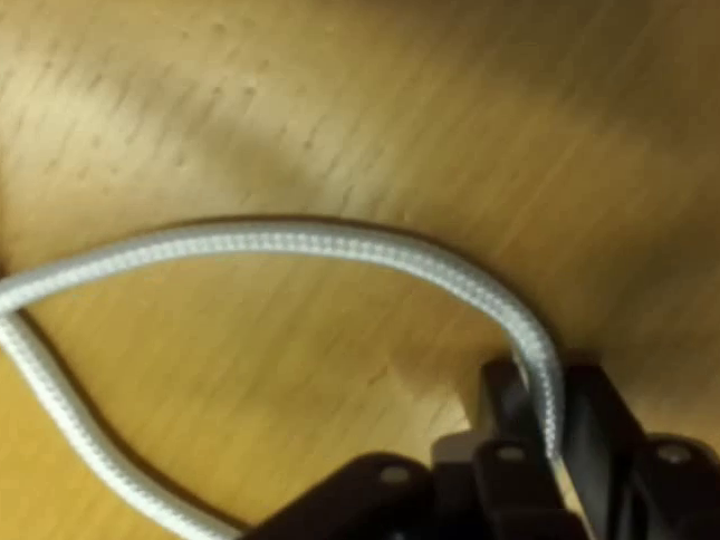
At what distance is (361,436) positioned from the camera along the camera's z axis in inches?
6.83

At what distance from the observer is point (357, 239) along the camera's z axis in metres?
0.159

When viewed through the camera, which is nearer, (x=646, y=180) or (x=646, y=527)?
(x=646, y=527)

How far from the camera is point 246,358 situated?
170 mm

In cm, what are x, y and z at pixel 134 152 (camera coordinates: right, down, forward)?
(-4.3, -2.3, 16.1)

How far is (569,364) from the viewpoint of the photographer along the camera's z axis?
16.6 centimetres

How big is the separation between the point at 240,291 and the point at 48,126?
48 millimetres

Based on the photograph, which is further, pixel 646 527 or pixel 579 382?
pixel 579 382

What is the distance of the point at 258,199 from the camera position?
162mm

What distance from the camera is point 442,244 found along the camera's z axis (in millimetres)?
162

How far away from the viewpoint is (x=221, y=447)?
0.176m

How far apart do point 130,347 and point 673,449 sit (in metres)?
0.108

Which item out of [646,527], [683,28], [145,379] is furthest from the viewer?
[145,379]

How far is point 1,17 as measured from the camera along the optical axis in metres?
0.156

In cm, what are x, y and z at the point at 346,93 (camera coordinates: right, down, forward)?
(-0.2, -3.3, 15.6)

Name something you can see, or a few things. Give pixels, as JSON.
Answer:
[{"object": "rope", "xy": [281, 235]}]

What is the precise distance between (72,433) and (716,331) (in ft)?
0.440

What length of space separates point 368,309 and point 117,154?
0.188 feet
